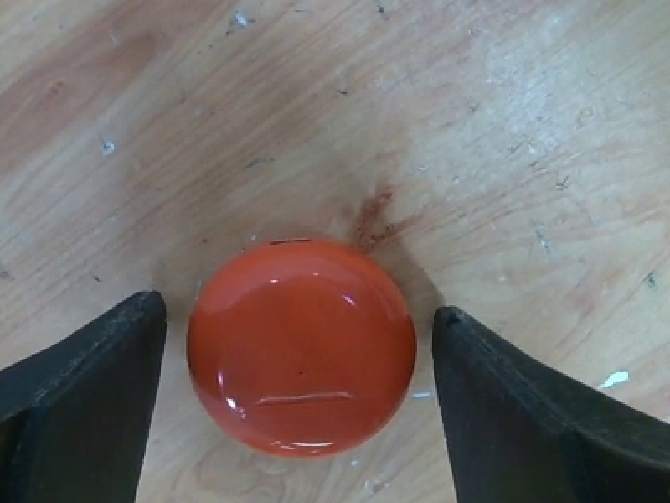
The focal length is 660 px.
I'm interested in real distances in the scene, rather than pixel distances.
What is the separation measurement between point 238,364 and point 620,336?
90mm

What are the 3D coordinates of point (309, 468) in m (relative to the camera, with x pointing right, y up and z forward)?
(-0.007, -0.054, 0.166)

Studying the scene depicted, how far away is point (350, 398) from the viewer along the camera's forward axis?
0.449 ft

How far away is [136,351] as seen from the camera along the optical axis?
12.5cm

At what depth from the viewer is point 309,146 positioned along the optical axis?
14.0 cm

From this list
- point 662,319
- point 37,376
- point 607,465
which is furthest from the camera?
point 662,319

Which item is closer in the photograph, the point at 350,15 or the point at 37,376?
the point at 37,376

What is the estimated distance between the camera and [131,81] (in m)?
0.134

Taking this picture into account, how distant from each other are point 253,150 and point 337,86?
0.022 metres

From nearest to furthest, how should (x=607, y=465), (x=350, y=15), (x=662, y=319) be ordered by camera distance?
(x=607, y=465) → (x=350, y=15) → (x=662, y=319)

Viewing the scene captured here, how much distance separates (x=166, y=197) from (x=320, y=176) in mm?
34

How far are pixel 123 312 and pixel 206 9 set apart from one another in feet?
0.209

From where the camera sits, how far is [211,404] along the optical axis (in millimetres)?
137

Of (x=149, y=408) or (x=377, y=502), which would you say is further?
(x=377, y=502)

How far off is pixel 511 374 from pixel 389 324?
3.9 centimetres

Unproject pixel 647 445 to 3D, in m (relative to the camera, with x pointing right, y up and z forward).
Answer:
(0.035, -0.021, 0.075)

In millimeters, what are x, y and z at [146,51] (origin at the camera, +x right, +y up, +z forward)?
(-39, 42, 132)

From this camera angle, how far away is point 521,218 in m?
0.147

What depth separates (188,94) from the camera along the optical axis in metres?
0.136

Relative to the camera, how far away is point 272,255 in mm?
135

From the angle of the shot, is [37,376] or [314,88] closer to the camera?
[37,376]

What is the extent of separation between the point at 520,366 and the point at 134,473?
0.076m

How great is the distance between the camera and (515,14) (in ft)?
0.438
